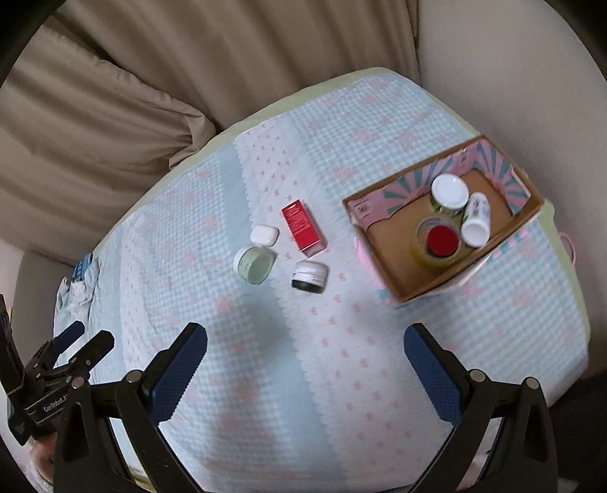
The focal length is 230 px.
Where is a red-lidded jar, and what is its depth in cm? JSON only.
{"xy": [441, 241], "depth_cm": 31.8}
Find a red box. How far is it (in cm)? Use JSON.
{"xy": [302, 226], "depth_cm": 41.9}
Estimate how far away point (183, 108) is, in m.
0.560
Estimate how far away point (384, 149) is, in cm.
44.5
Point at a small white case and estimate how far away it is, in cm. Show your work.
Location: (264, 234)
Edges: (250, 232), (278, 238)
Span in pixels = √((278 - 250)² + (238 - 232)²) = 29 px
Physical span ≈ 6.1 cm
Distance from the camera = focal length × physical span / span in pixels = 230 × 6.1 / 29 = 48.4 cm
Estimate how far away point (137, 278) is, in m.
0.606
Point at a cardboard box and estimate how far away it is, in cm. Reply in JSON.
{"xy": [395, 266], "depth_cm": 36.7}
